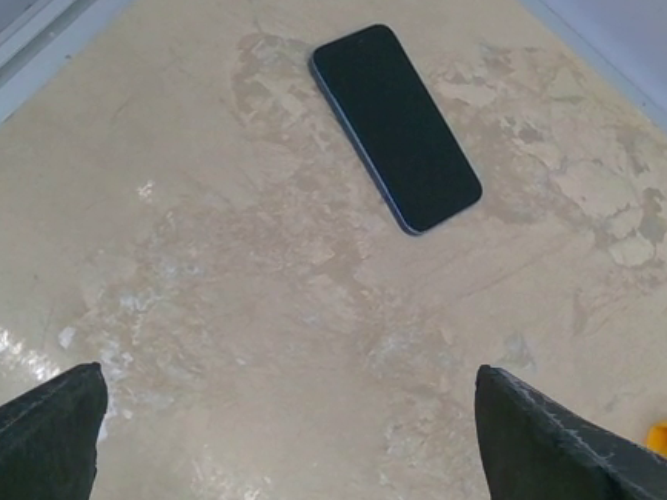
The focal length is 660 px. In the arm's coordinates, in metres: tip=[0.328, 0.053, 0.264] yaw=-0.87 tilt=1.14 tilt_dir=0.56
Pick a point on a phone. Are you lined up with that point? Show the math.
Phone: at (366, 77)
Spot straight below the gripper: (174, 429)
Offset right in the picture ~ 0.116 m
Offset up in the picture ~ 0.243 m
Picture right, in the arm's axes = (cos(yaw), sin(yaw)) = (cos(-0.87), sin(-0.87)) = (0.645, -0.764)
Picture up, in the arm's axes = (-sin(yaw), cos(yaw)) = (0.764, 0.645)
Move = offset right * picture right + offset up * picture up = 0.116 * (0.645, -0.764) + 0.243 * (0.764, 0.645) = (0.260, 0.068) m
Target = tip + move = (0.328, 0.053) + (0.260, 0.068) = (0.588, 0.121) m
Distance to move = sqrt(0.260**2 + 0.068**2) = 0.269 m
Lined up (within 0.02 m)? 0.269 >= 0.02, so no
